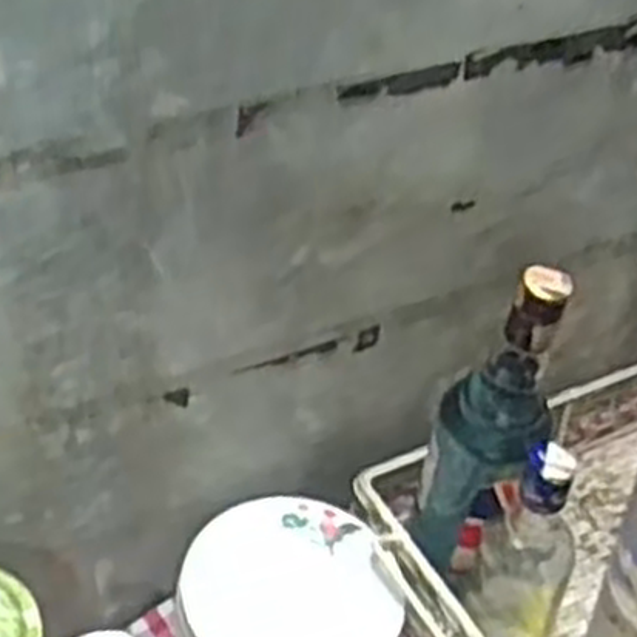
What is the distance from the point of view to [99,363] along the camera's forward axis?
69.8 centimetres

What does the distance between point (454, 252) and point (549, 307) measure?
0.12 metres

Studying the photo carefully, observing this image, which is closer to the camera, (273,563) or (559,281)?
(559,281)

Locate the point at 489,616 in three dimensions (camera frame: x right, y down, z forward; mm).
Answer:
(115, 201, 799)

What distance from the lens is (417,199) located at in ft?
2.46

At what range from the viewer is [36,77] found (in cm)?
55.3

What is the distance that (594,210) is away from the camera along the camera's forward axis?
854 millimetres

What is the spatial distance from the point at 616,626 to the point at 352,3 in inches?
18.09

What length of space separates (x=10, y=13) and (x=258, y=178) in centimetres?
18.9

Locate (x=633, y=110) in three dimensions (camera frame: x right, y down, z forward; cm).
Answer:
(21.3, -14.2, 80.4)

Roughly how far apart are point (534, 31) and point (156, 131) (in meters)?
0.25

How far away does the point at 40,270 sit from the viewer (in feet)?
2.06

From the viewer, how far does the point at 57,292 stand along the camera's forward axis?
25.30 inches

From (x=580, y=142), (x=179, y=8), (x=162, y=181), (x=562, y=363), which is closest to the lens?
(x=179, y=8)

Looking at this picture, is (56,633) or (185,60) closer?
(185,60)

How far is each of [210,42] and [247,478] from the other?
1.197 ft

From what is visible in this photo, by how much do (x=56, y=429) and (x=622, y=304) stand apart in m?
0.48

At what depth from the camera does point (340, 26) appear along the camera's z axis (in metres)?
0.63

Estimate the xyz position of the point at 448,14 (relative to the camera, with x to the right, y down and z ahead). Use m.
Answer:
(0.073, -0.173, 0.666)

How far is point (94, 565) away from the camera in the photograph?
835 millimetres

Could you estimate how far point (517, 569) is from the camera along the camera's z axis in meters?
0.78

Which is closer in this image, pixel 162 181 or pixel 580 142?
pixel 162 181

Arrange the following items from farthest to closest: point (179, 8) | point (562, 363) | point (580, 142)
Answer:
point (562, 363) > point (580, 142) > point (179, 8)
